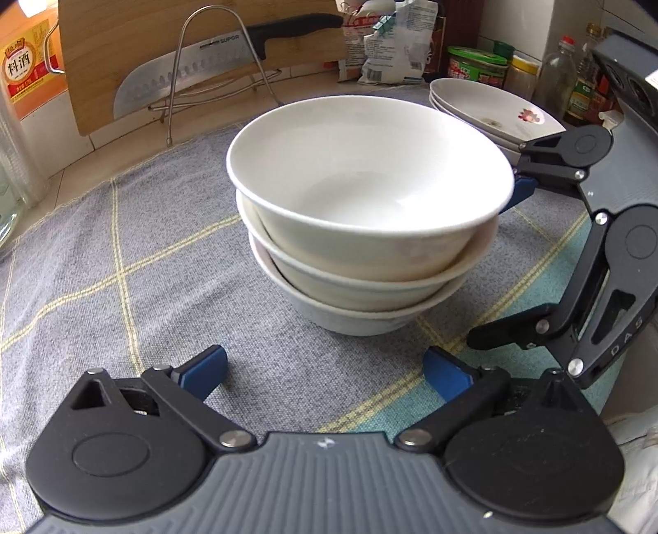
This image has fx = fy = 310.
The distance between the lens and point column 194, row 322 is 6.3in.
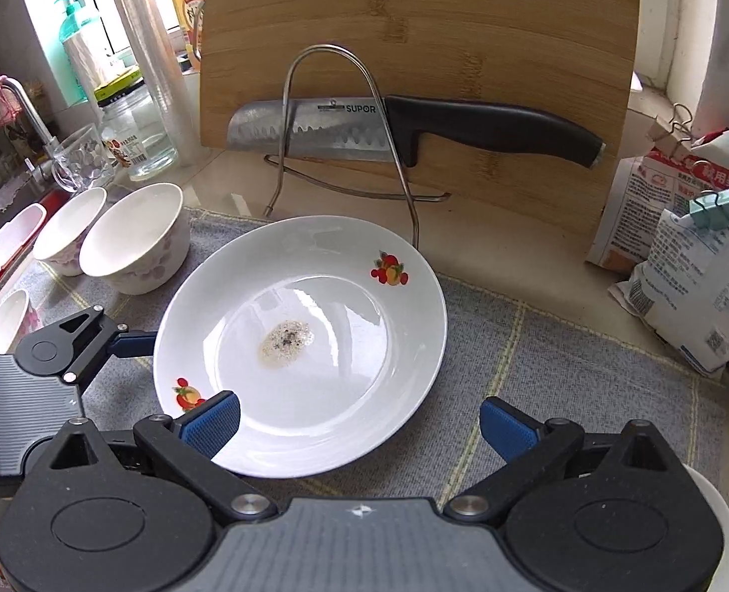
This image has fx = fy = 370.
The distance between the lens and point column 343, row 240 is 10.1in.
